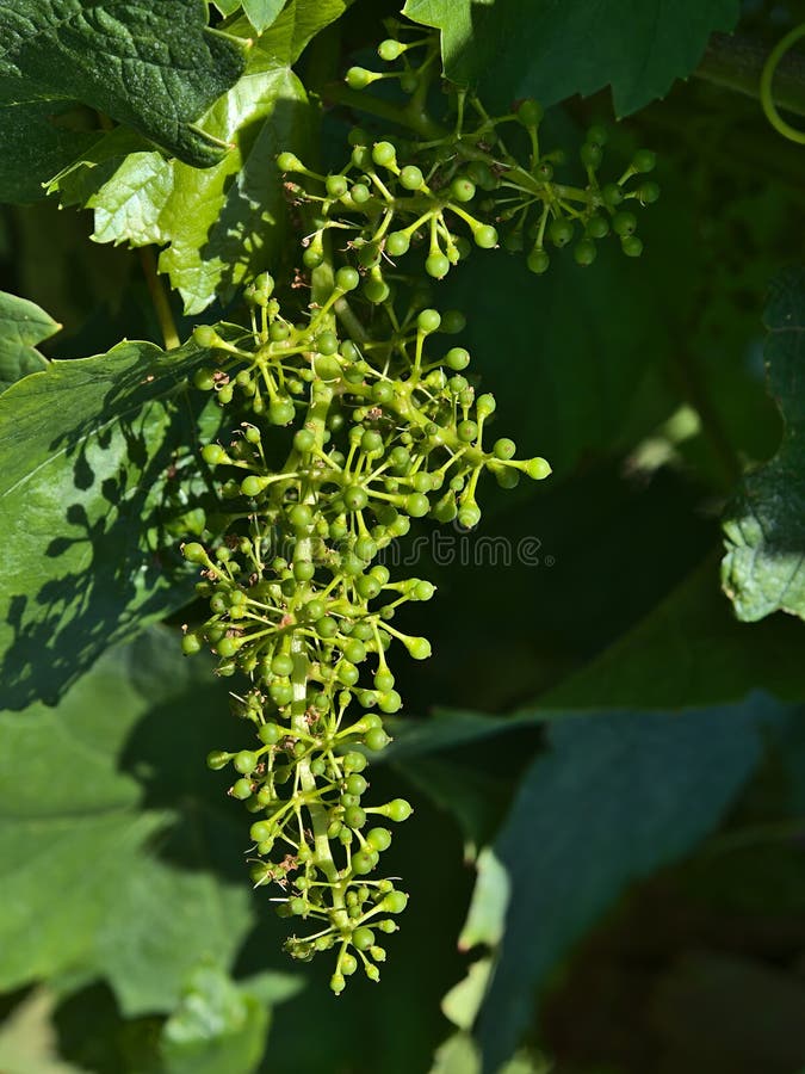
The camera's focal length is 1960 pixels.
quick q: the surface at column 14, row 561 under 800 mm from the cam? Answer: Yes.
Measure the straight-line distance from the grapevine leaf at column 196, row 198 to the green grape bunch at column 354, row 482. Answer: 57 mm.
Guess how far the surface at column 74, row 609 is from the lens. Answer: 348 mm.
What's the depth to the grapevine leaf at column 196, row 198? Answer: 313 mm.
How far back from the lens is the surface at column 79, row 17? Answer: 291 mm.
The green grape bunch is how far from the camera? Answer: 292 mm.
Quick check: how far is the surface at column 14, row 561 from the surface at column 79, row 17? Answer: 95 mm.
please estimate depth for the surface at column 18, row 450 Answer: 323 mm.
